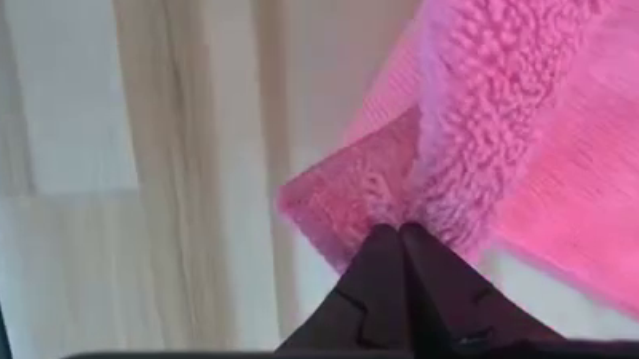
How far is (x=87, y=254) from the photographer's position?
7.23 inches

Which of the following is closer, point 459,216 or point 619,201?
point 459,216

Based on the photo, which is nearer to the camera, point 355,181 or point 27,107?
point 355,181

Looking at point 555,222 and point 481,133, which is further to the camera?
point 555,222

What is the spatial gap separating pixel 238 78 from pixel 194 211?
4.9cm

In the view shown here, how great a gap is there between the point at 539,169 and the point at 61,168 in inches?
6.37

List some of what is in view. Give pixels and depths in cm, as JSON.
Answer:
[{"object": "pink towel", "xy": [420, 205], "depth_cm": 12.5}]

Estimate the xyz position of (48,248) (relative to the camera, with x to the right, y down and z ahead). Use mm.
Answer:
(-93, 23, 182)

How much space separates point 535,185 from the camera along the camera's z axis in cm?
17.8

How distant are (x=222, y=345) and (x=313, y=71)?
0.351 ft

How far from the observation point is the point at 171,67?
168 millimetres

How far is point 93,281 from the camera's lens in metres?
0.187

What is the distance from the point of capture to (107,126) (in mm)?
172

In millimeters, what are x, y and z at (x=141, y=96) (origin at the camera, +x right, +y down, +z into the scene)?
(-58, -27, 170)

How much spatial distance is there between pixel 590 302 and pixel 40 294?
0.207 metres

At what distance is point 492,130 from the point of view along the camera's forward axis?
5.01 inches

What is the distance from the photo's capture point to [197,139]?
0.175 meters

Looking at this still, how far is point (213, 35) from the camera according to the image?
16.6 centimetres
